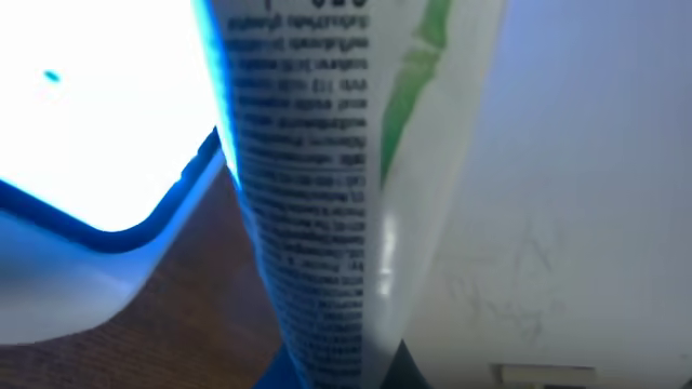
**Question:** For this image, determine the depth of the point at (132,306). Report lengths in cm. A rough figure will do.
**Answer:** 17

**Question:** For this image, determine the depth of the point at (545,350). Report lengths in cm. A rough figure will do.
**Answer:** 45

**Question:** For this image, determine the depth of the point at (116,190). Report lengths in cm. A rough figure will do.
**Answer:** 10

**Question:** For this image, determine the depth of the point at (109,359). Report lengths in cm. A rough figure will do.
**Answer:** 16

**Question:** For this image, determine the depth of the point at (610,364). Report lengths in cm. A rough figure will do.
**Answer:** 45

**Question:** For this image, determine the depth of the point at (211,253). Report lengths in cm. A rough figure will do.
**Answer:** 22

